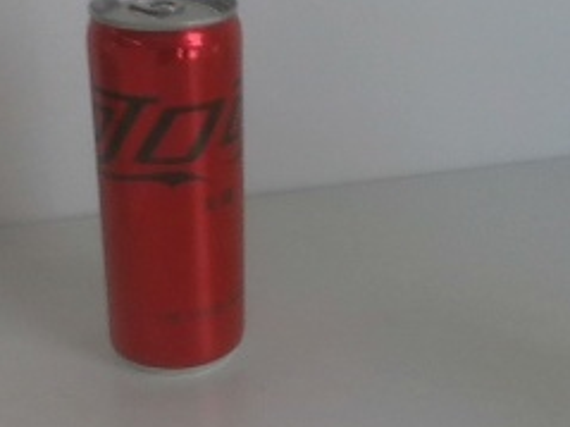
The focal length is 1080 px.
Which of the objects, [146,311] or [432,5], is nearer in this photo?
[146,311]

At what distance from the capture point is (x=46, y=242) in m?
0.533

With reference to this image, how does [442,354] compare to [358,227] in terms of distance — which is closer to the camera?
[442,354]

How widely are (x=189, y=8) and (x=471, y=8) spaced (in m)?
0.253

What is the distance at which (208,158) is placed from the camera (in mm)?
374

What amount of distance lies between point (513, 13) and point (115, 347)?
0.981 feet

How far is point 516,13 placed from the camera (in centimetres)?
59.1

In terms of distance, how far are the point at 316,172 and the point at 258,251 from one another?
0.311ft

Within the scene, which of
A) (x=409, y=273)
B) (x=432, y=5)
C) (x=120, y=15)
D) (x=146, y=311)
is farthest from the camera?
(x=432, y=5)

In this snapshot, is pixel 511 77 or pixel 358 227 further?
pixel 511 77

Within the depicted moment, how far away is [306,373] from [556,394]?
3.86 inches

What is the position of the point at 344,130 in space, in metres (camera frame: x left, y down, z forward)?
(-0.033, -0.046, 0.595)

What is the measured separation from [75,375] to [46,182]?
6.43 inches

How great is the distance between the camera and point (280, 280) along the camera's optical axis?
0.499 meters

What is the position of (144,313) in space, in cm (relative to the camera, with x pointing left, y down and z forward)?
(5.3, 3.8, 40.4)

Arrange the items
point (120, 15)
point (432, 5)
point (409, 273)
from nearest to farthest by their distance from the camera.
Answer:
1. point (120, 15)
2. point (409, 273)
3. point (432, 5)

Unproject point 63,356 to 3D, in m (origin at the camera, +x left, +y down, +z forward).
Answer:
(0.090, 0.058, 0.439)

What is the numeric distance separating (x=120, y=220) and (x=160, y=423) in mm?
77

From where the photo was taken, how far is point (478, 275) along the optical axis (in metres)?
0.505

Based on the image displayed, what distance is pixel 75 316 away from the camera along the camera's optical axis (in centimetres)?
46.9

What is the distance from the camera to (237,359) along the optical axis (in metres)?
0.438

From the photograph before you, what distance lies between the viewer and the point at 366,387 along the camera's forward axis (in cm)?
42.0

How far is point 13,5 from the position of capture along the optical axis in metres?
0.518
